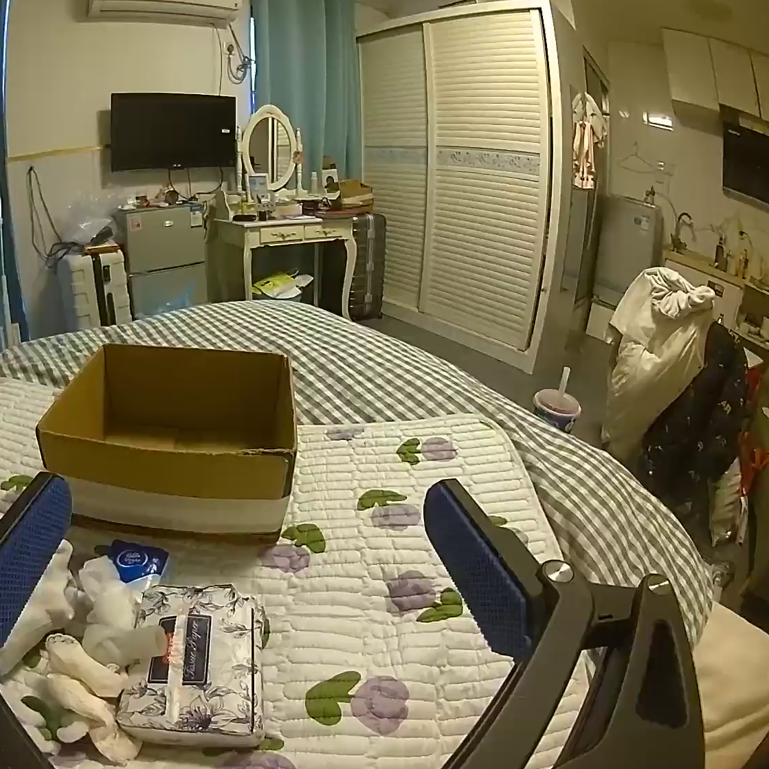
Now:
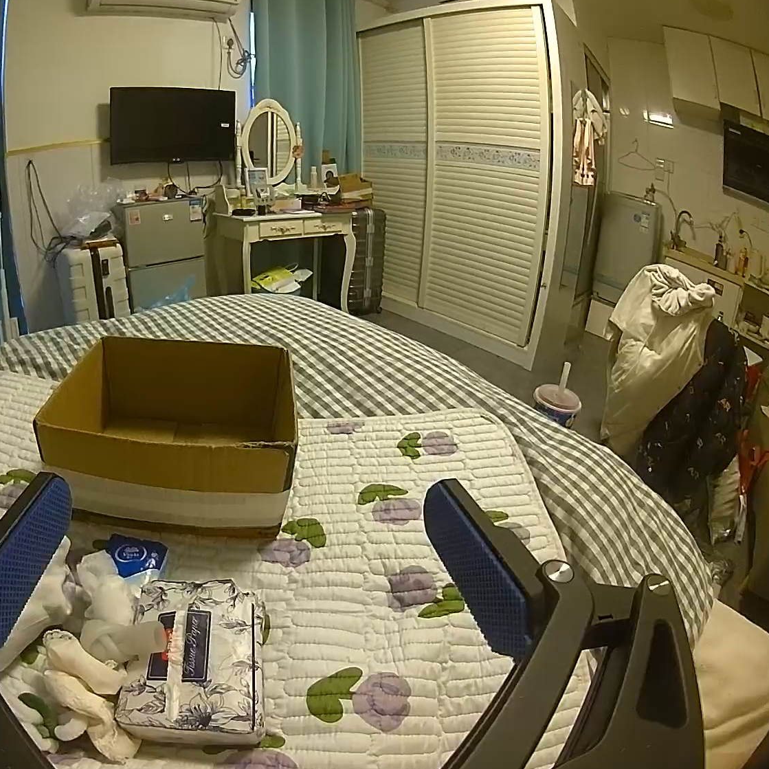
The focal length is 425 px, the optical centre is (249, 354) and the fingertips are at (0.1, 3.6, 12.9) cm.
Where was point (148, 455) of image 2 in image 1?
[150, 462]
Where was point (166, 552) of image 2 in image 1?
[167, 557]
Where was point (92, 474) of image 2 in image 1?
[95, 481]
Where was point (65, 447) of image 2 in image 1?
[68, 454]
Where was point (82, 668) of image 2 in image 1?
[84, 671]
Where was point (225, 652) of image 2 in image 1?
[225, 656]
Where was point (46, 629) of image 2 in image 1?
[48, 634]
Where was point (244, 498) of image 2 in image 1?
[244, 504]
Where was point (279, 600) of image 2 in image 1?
[278, 605]
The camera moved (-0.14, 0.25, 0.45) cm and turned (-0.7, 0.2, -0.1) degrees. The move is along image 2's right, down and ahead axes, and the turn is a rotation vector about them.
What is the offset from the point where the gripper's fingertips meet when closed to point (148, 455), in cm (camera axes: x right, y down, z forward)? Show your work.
In image 1: (150, 462)
Lens distortion: small
Without the rotation = (150, 462) rotated by (0.7, -0.2, 0.1) degrees = (149, 456)
Parallax in x = 149 - 148 = 1 px, too small to triangulate
Depth ≈ 31.2 cm
Right of the camera ≈ -7.7 cm
Down from the camera ≈ 7.8 cm
From the fingertips = (right, down, depth) - fingertips = (-7.7, 7.8, 31.2) - (0.1, 3.6, 12.9) = (-7.8, 4.2, 18.3) cm
Is that point where the fingertips would close? no
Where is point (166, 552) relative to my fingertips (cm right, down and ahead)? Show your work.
In image 1: (167, 557)
Lens distortion: too large to triangulate
Depth ≈ 31.9 cm
Right of the camera ≈ -6.8 cm
Down from the camera ≈ 16.3 cm
From the fingertips = (right, down, depth) - fingertips = (-6.8, 16.3, 31.9) - (0.1, 3.6, 12.9) = (-6.9, 12.7, 19.0) cm
Is that point where the fingertips would close? no
